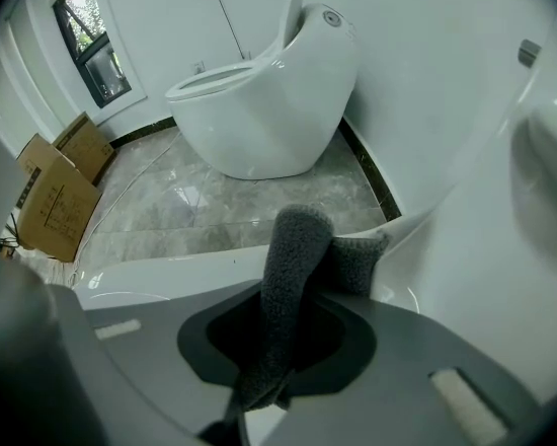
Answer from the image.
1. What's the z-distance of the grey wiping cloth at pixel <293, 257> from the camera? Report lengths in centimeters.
8.2 centimetres
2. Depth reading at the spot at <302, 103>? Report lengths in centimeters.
34.5 centimetres
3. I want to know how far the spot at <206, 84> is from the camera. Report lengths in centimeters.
31.3 centimetres
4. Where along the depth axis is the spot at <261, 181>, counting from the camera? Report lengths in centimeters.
69.0 centimetres
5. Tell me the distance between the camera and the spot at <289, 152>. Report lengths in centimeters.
51.7 centimetres
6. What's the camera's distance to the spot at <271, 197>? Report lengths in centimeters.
64.9 centimetres
